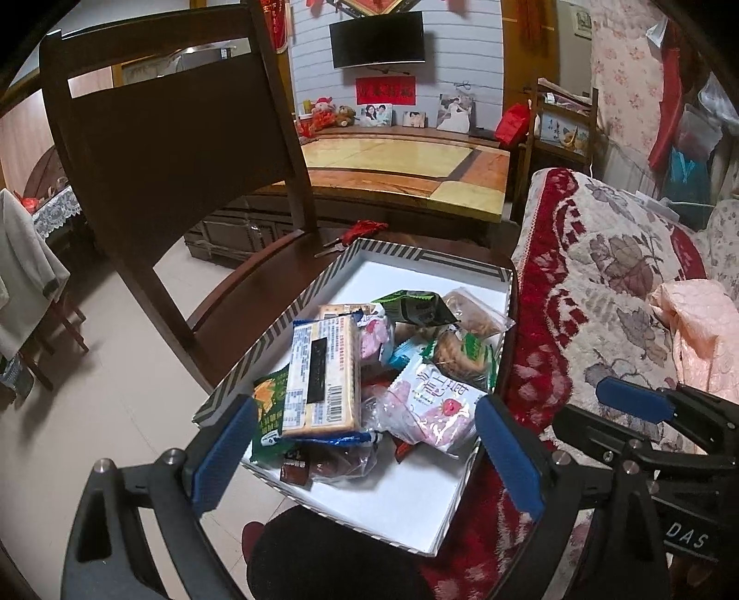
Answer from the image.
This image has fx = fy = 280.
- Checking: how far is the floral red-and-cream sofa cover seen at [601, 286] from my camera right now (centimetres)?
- About 36.4 cm.
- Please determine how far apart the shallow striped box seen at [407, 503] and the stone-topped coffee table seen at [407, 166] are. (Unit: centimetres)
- About 82.9 cm.
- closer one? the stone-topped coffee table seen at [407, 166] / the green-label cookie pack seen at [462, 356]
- The green-label cookie pack.
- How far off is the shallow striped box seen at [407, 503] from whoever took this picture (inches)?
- About 7.2 in.
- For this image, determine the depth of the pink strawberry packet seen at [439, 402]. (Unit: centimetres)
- About 19.8 cm.
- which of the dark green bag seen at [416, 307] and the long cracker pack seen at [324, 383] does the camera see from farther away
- The dark green bag.
